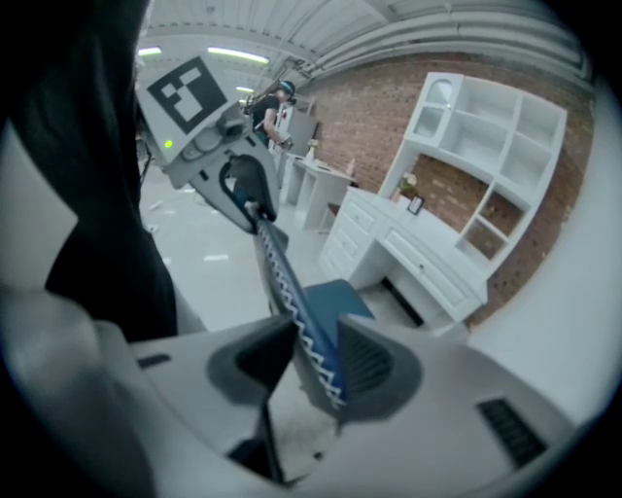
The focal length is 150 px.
Q1. Please tell me the depth of pixel (420, 135) as seen from the camera. Roughly is fine.
A1. 751 mm

Q2. Compared with pixel (304, 337), is pixel (221, 257) closer to the camera? (yes/no)
A2. No

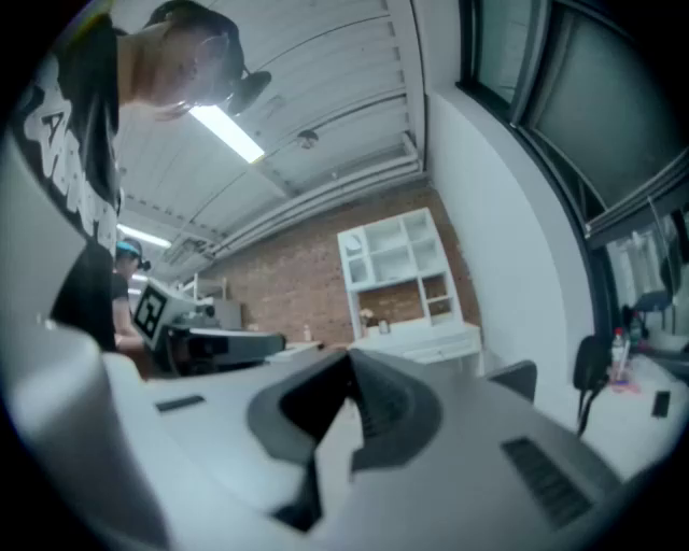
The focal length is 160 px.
Q3. Please tell me the depth of pixel (218, 217) as seen from the camera. Roughly is fine.
A3. 2322 mm

Q4. Compared with pixel (378, 272), is pixel (267, 201) closer to the camera? (yes/no)
A4. No

